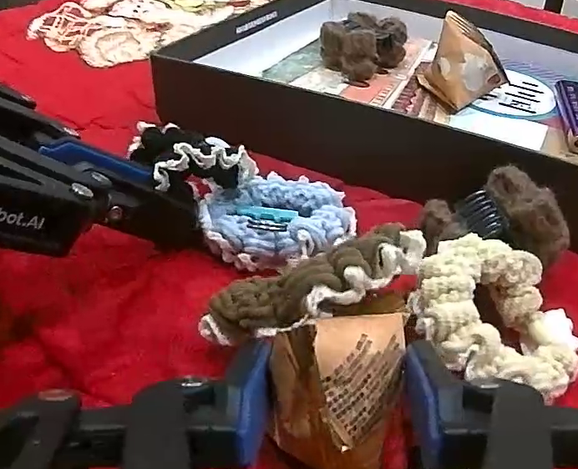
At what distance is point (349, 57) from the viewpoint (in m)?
0.38

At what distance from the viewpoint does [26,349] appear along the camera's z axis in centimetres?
20.4

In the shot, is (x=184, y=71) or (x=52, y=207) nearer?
(x=52, y=207)

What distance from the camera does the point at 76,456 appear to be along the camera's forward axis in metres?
0.08

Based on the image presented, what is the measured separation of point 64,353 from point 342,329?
109mm

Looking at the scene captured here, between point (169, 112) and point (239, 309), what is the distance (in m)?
0.20

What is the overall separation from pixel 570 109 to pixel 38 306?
30.6 centimetres

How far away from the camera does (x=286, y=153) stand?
1.016 ft

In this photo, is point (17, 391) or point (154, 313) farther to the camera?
point (154, 313)

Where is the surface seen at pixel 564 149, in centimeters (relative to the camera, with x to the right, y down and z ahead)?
(15.3, -4.7, 32.1)

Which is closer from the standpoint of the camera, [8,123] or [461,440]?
[461,440]

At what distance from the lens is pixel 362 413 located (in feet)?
0.44

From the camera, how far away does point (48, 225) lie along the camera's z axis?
0.17m

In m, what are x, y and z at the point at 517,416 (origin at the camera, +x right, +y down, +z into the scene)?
(0.033, 0.027, 0.084)

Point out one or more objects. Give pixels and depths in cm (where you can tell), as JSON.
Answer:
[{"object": "brown paper pyramid pouch", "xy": [341, 384], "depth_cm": 13.3}, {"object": "black scrunchie", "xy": [186, 158], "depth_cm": 23.8}, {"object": "cream scrunchie", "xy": [491, 309]}]

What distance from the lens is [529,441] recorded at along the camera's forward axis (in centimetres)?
7.7

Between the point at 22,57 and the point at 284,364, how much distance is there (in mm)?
397

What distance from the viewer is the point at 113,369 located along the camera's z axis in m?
0.20
